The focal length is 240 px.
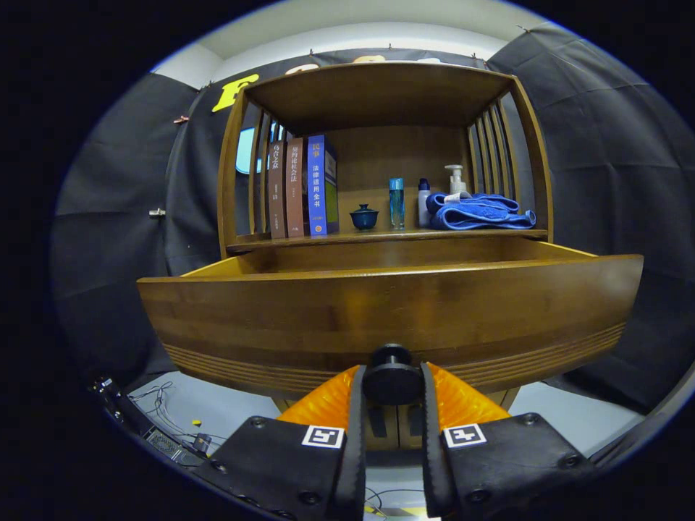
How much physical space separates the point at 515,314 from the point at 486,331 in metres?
0.025

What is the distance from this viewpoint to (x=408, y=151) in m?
0.606

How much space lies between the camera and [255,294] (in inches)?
6.01

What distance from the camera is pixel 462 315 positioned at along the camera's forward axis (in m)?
0.133

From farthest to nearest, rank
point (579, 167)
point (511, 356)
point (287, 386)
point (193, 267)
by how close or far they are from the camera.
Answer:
point (193, 267) > point (579, 167) > point (287, 386) > point (511, 356)

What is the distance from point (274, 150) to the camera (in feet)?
1.580

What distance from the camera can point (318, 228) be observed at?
0.527 meters

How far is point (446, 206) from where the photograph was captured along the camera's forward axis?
346 mm

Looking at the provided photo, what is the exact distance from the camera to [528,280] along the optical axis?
0.121m

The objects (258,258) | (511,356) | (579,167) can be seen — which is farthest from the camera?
(579,167)

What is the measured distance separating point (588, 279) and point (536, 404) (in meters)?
0.417

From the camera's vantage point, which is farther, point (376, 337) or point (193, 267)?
point (193, 267)

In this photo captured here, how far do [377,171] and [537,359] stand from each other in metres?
0.636

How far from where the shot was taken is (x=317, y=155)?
49.1 centimetres

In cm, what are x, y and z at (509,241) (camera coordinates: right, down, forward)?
(26.2, -4.0, 32.3)

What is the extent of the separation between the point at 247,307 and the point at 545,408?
560 mm

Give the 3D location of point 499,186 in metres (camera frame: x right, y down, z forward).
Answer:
(0.324, -0.196, 0.420)

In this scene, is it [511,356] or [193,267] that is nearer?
[511,356]

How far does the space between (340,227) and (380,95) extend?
42.5cm

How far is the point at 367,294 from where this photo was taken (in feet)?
0.458

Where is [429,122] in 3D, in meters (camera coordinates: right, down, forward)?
(0.213, -0.471, 0.555)

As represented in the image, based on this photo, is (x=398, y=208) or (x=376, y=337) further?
(x=398, y=208)

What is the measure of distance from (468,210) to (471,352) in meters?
0.283
